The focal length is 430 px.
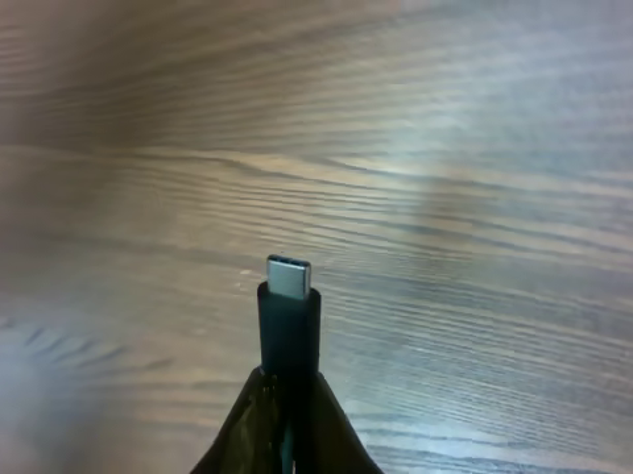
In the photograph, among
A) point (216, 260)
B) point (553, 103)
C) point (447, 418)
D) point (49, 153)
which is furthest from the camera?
point (49, 153)

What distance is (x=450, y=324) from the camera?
26.8 centimetres

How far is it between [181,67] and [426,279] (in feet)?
0.74

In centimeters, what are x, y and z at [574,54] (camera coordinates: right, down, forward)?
(13.7, -9.7, 23.2)

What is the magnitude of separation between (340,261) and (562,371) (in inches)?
5.68

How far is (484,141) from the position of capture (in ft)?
0.82

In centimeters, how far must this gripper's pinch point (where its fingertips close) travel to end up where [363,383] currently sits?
20.8

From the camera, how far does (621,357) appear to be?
242 millimetres

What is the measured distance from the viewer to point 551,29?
233mm

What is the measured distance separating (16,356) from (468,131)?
0.43 m

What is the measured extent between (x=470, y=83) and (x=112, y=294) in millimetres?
305

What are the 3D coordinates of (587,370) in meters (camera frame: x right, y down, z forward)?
(0.154, 0.076, 0.248)

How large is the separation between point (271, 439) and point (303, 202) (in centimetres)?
23.0

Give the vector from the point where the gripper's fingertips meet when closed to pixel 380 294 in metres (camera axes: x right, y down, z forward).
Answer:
(0.045, 0.002, 0.183)

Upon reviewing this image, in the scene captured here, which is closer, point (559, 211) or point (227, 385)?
point (559, 211)

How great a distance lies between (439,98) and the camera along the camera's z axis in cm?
25.4

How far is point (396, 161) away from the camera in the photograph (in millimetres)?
266

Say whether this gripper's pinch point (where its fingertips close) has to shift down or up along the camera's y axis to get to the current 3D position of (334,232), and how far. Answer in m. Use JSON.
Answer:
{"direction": "up", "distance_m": 0.038}

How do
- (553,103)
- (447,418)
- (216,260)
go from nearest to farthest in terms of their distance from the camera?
(553,103) < (447,418) < (216,260)

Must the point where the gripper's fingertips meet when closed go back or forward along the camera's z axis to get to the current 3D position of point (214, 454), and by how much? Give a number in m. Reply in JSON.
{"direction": "back", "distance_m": 0.037}

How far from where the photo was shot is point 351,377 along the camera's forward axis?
0.954ft

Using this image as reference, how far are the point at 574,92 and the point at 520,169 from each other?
47mm

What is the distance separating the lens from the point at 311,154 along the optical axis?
28.1 centimetres

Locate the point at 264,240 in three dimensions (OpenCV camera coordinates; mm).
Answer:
(-37, 2, 298)

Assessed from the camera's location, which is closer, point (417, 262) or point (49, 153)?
point (417, 262)

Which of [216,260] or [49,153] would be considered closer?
[216,260]

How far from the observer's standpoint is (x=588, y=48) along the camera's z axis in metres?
0.23
